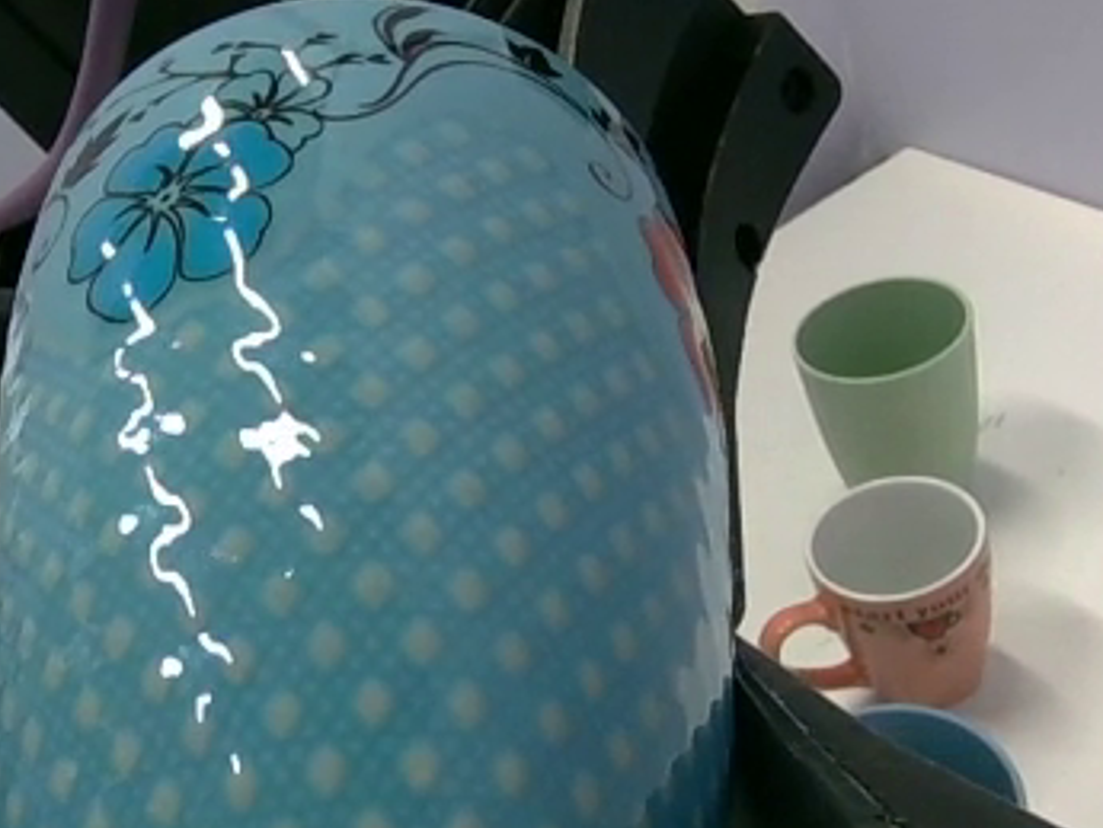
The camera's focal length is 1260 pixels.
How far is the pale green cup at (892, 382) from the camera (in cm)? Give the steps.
True span ≈ 7.6 cm
Edges: (804, 382), (976, 382)
Span in pixels = 976 - 804 = 172 px
Depth = focal length × true span / span in pixels = 1260 × 7.6 / 172 = 55.7 cm
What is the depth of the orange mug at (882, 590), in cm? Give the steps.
True span ≈ 8.8 cm
Edges: (866, 686), (902, 478)
Span in pixels = √((902 - 866)² + (686 - 478)²) = 211 px
Depth = focal length × true span / span in pixels = 1260 × 8.8 / 211 = 52.5 cm
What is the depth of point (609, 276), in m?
0.115
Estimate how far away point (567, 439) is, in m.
0.101
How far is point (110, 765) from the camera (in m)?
0.091
